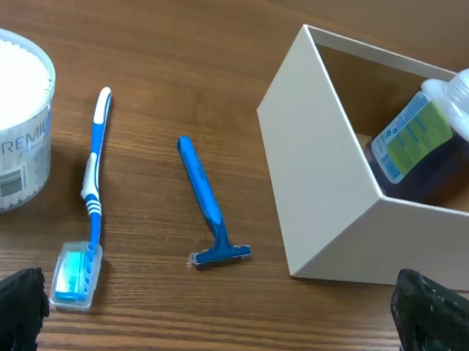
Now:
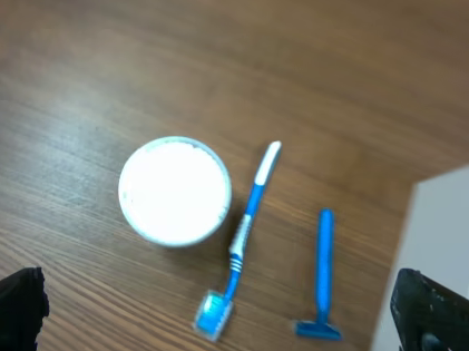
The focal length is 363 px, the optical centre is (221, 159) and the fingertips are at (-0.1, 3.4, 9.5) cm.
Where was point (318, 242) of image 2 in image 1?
[184, 161]
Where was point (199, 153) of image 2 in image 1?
[9, 46]
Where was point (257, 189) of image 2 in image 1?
[98, 127]
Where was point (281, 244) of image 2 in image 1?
[144, 181]
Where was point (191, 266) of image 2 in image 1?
[29, 232]
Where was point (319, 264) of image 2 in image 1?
[194, 181]
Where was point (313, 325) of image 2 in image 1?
[216, 248]
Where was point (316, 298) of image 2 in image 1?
[207, 217]
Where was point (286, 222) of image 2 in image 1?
[143, 159]
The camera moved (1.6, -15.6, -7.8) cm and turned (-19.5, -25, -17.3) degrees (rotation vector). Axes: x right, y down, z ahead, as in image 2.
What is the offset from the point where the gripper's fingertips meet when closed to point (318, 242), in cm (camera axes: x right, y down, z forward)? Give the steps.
Same point in image 1: (184, 161)
Lens distortion: small
Corrected for the turn = (184, 161) rotated by (19.5, 25, 17.3) degrees = (371, 43)
Disparity in y = 43 - 242 = -199 px
Pixels from centre = 43 - 159 = -116 px
Depth = (focal length * move down - pixels from centre * move ahead) / disparity = (363 * (-15.6) - (-116) * (-7.8)) / (-199) = (-5662.8 - 904.8) / (-199) = -6567.6 / (-199) = 33.0 cm
Right of the camera = (x - centre x) * depth / focal length = (318 - 221) * 33.0 / 363 = 8.8 cm
Down from the camera = (y - centre y) * depth / focal length = (242 - 159) * 33.0 / 363 = 7.5 cm
Offset = (right, down, depth) - fingertips = (8.8, 7.5, 33.0) - (-0.1, 3.4, 9.5) = (8.9, 4.1, 23.5) cm
Between the fingers? no
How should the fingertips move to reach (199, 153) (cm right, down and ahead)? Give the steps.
Same point in image 1: (9, 46)
Lens distortion: small
Corrected for the turn = (9, 46) rotated by (19.5, 25, 17.3) degrees = (228, -127)
Disparity in y = -127 - 153 = -280 px
Pixels from centre = -127 - 159 = -286 px
Depth = (focal length * move down - pixels from centre * move ahead) / disparity = (363 * (-15.6) - (-286) * (-7.8)) / (-280) = (-5662.8 - 2230.8) / (-280) = -7893.6 / (-280) = 28.2 cm
Right of the camera = (x - centre x) * depth / focal length = (199 - 221) * 28.2 / 363 = -1.7 cm
Down from the camera = (y - centre y) * depth / focal length = (153 - 159) * 28.2 / 363 = -0.5 cm
Offset = (right, down, depth) - fingertips = (-1.7, -0.5, 28.2) - (-0.1, 3.4, 9.5) = (-1.6, -3.9, 18.7) cm
Between the fingers? no
